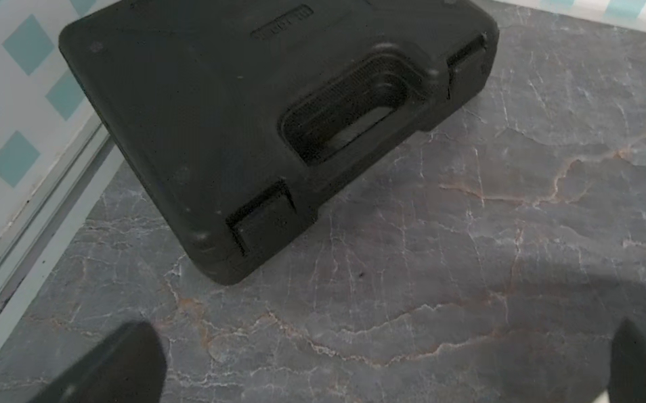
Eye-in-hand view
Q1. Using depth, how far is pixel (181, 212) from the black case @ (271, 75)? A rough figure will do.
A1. 10cm

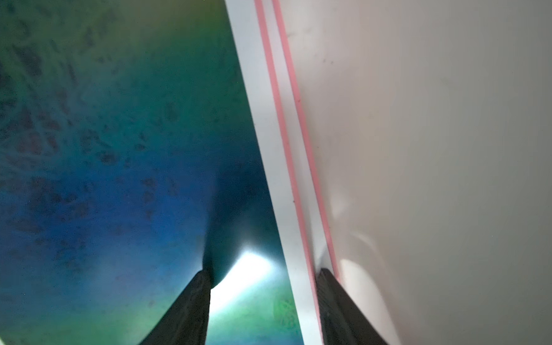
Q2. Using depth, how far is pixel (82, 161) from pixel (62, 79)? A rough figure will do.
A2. 3cm

